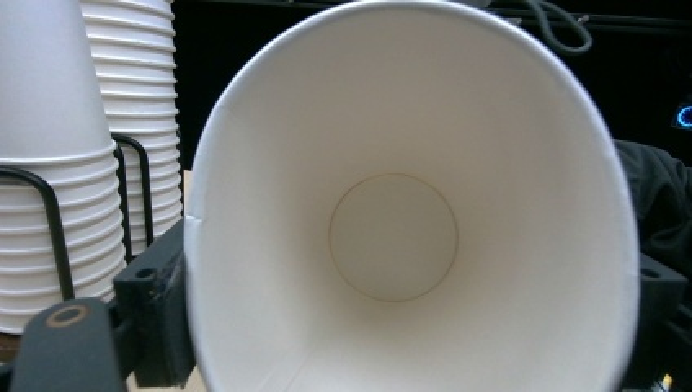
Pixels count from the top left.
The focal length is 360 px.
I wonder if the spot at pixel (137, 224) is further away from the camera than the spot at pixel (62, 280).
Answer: Yes.
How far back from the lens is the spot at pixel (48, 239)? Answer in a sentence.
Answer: The distance between the lens and the spot at pixel (48, 239) is 216 mm.
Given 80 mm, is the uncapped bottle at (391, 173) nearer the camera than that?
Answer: I can't find the uncapped bottle in this picture.
